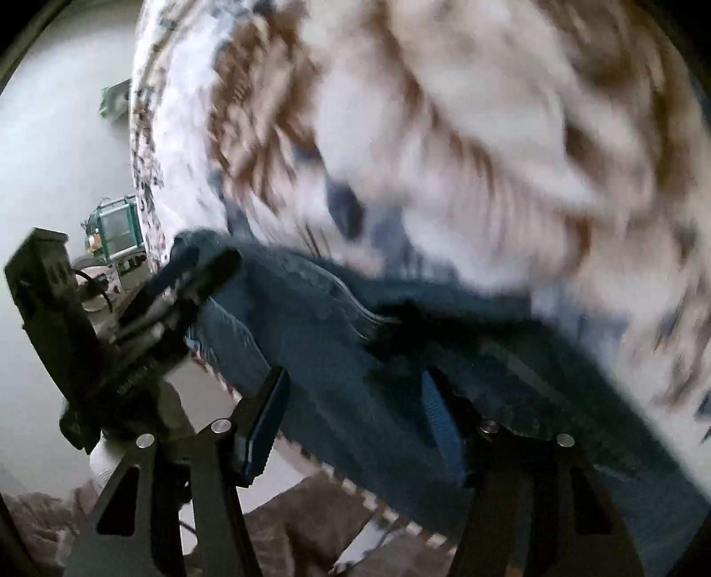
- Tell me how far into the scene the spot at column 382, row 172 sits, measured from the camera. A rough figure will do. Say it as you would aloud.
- one hundred eight millimetres
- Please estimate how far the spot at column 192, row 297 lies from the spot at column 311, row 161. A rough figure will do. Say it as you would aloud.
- one hundred twelve millimetres
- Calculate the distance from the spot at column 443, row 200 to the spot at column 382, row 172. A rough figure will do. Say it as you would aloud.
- thirty millimetres
